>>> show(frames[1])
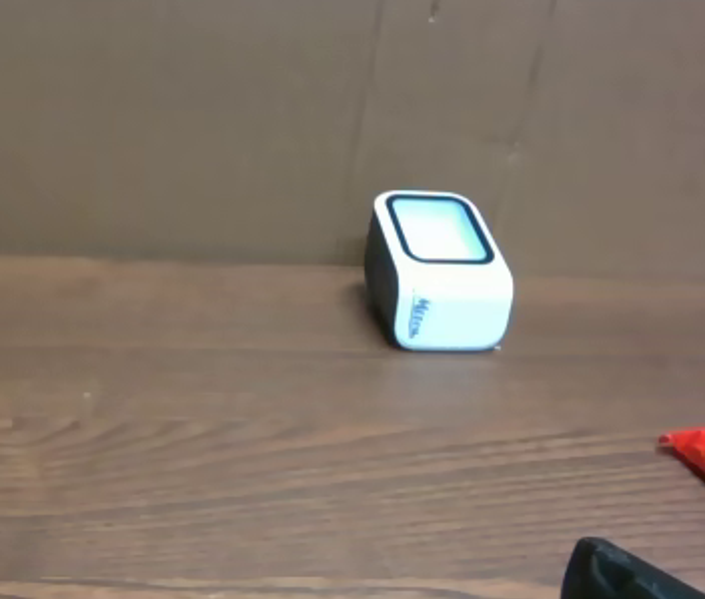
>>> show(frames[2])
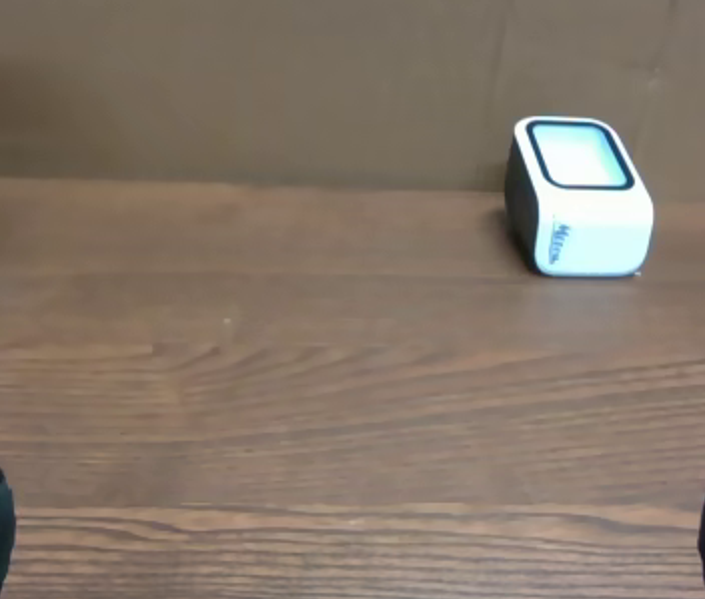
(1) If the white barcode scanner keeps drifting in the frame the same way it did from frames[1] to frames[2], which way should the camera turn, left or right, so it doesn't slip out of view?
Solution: right
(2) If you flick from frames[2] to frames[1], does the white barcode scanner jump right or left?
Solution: left
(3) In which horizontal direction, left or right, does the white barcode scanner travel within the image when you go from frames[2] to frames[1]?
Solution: left
